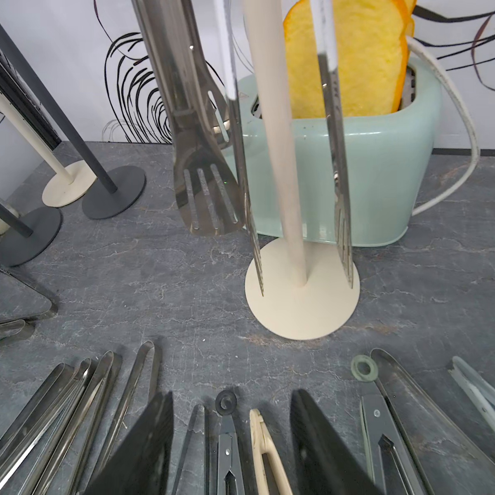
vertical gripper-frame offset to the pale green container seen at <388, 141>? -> 57 millimetres up
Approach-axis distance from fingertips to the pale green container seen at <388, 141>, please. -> roughly 188 millimetres
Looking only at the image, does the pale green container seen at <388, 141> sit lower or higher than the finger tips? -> higher
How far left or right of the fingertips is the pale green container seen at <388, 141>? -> 133 millimetres right
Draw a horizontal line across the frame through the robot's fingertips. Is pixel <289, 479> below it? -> yes
